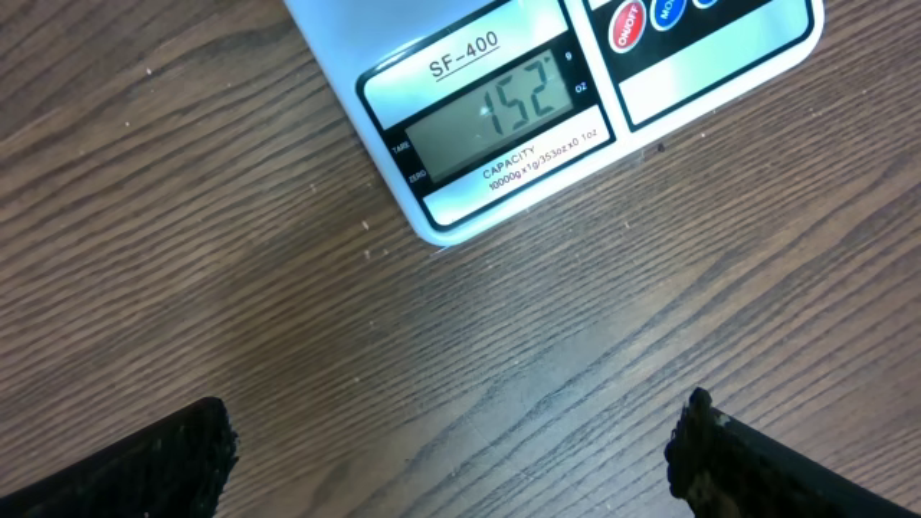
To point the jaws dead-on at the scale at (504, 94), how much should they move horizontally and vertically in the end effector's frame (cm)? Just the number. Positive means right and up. 1.4, 5.4
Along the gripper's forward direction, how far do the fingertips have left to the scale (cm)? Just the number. 8.4
